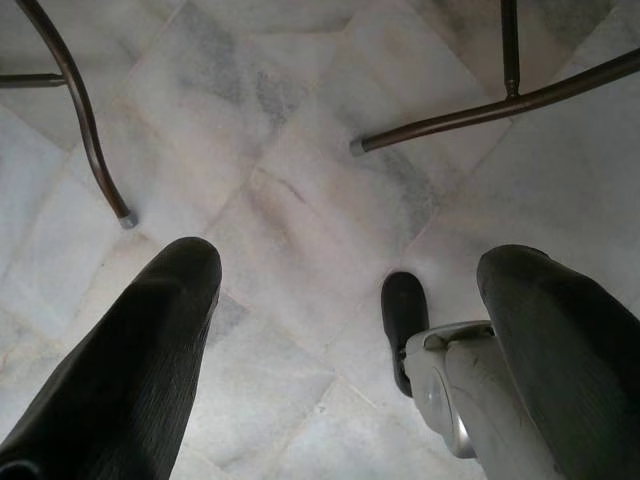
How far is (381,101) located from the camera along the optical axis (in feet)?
2.12

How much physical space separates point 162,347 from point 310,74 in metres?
0.65

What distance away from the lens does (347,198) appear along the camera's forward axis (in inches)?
25.39

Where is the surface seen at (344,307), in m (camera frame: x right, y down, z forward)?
(0.034, 0.107, 0.639)

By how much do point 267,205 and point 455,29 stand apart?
1.342 ft

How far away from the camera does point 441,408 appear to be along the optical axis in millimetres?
324

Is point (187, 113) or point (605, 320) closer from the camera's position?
point (605, 320)

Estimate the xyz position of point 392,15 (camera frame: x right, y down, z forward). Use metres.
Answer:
(0.111, -0.358, 0.647)

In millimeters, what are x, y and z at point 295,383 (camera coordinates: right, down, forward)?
(-43, 227, 641)

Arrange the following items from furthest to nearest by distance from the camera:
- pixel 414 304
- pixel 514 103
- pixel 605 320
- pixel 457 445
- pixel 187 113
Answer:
pixel 187 113
pixel 414 304
pixel 514 103
pixel 457 445
pixel 605 320

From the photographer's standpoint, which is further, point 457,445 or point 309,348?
point 309,348

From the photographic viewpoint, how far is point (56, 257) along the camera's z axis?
673mm

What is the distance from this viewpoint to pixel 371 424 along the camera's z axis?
63.1cm

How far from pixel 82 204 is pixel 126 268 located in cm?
13.0

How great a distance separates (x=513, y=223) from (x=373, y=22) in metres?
0.39

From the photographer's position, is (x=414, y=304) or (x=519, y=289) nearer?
(x=519, y=289)

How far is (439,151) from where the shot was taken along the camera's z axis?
638mm

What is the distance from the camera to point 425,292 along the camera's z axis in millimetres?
633

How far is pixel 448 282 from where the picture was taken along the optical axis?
0.63m

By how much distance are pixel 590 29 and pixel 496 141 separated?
9.21 inches

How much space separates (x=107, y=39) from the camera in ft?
2.20

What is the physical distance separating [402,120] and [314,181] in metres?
0.17

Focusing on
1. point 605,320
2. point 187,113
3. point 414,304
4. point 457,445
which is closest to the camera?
point 605,320
